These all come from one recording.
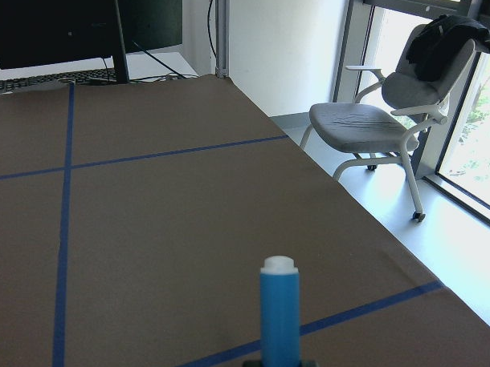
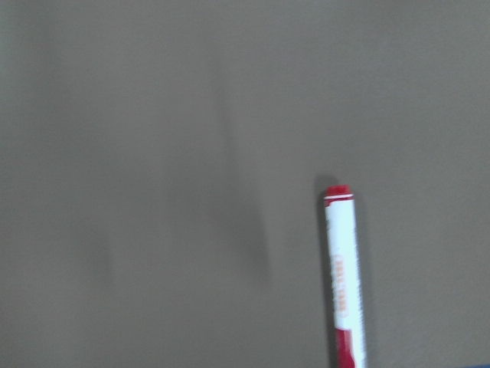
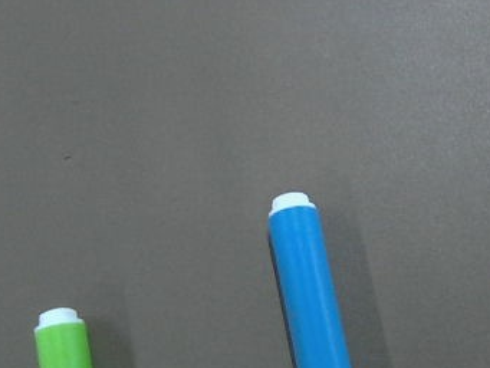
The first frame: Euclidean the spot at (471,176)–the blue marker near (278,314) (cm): 236
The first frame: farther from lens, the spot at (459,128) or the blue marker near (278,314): spot at (459,128)
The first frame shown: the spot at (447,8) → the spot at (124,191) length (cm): 211
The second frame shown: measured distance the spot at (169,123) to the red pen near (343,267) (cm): 13
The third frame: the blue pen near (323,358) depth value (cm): 19
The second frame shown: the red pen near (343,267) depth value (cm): 20
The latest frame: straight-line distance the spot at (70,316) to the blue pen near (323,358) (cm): 8
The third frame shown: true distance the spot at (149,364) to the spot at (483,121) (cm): 14
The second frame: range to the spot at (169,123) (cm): 21
